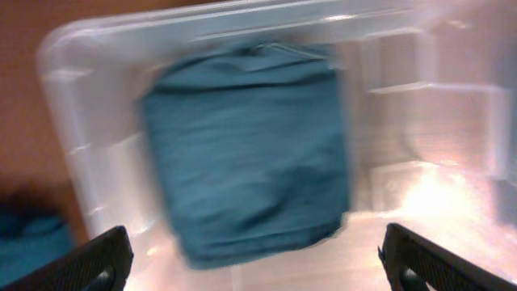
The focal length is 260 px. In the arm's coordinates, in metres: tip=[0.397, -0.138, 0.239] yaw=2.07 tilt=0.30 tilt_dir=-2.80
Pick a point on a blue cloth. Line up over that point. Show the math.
Blue cloth: at (241, 107)
Going straight down, the gripper lands at: (250, 154)
Offset right in the picture ≈ -0.009 m
Offset up in the picture ≈ 0.045 m
Picture right, in the arm's axes = (cos(yaw), sin(yaw)) = (cos(2.07), sin(2.07)) = (-0.479, 0.878)
Picture up, in the arm's axes = (-sin(yaw), cos(yaw)) = (-0.878, -0.479)
Move = offset right × picture right + offset up × picture up = -0.009 × (-0.479, 0.878) + 0.045 × (-0.878, -0.479) = (-0.035, -0.029) m
Goal = tip + move = (0.397, -0.138) + (-0.035, -0.029) = (0.362, -0.167) m
Distance to move = √((-0.035)² + (-0.029)²) = 0.045 m
Lined up already (within 0.02 m)? 0.045 ≥ 0.02, so no
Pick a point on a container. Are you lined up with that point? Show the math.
Container: at (424, 51)
Going straight down, the gripper lands at: (250, 154)
Offset right in the picture ≈ 0.221 m
Offset up in the picture ≈ 0.117 m
Picture right, in the arm's axes = (cos(yaw), sin(yaw)) = (cos(2.07), sin(2.07)) = (-0.479, 0.878)
Picture up, in the arm's axes = (-sin(yaw), cos(yaw)) = (-0.878, -0.479)
Move = offset right × picture right + offset up × picture up = 0.221 × (-0.479, 0.878) + 0.117 × (-0.878, -0.479) = (-0.209, 0.138) m
Goal = tip + move = (0.397, -0.138) + (-0.209, 0.138) = (0.188, 0.000) m
Distance to move = √((-0.209)² + 0.138²) = 0.250 m
Lined up (within 0.02 m)? 0.250 ≥ 0.02, so no
